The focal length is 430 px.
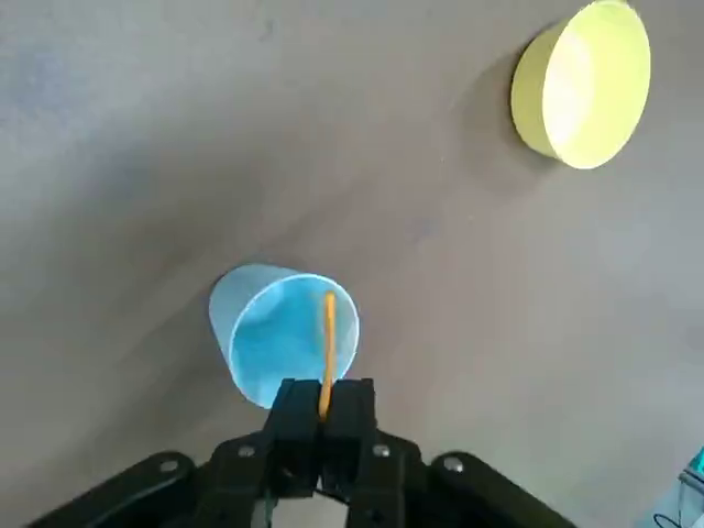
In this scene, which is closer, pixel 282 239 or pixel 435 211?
pixel 282 239

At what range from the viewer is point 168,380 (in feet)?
0.947

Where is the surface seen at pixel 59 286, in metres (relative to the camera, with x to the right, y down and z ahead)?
(-0.171, 0.010, 0.244)

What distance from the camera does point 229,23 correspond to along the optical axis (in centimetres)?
24.3

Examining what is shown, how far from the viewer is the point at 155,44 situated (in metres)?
0.231

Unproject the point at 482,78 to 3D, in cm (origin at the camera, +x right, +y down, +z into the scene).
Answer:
(9.8, -14.7, 32.7)

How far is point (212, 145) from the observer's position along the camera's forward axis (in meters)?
0.258

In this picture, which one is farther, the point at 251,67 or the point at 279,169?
the point at 279,169

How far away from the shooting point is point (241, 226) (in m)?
0.280

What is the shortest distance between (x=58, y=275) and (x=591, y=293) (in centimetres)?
48.6

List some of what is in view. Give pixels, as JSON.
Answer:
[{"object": "orange stick", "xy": [327, 352]}]

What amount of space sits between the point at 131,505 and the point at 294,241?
0.225 metres

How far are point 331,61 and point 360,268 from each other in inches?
5.77

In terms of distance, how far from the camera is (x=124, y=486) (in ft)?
0.287

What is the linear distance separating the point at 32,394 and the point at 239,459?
0.769 feet

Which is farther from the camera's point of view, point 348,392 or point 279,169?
point 279,169

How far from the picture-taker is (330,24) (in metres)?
0.268

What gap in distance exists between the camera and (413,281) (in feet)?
1.162
